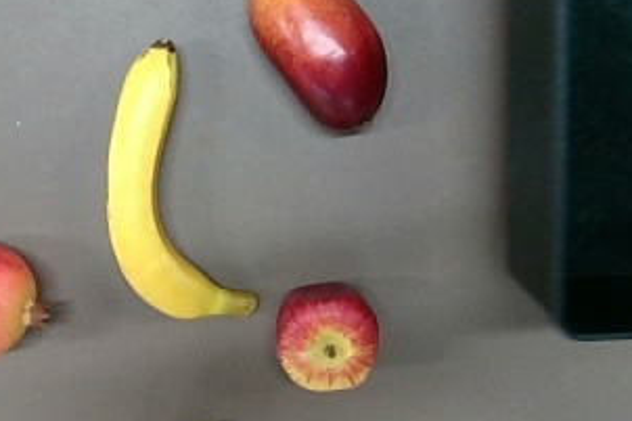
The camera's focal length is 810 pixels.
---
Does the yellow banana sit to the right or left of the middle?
left
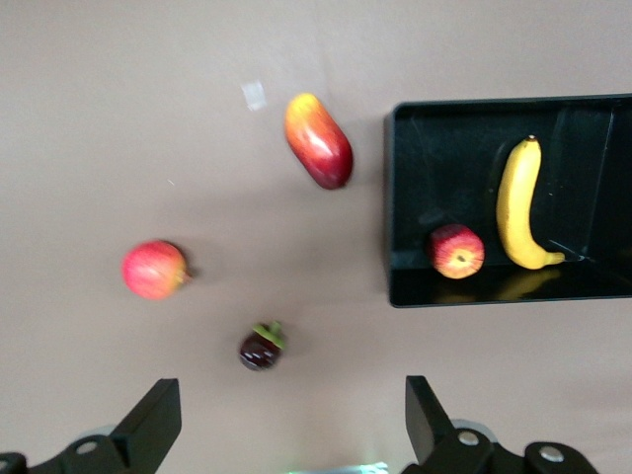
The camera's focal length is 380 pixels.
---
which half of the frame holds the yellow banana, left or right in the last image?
right
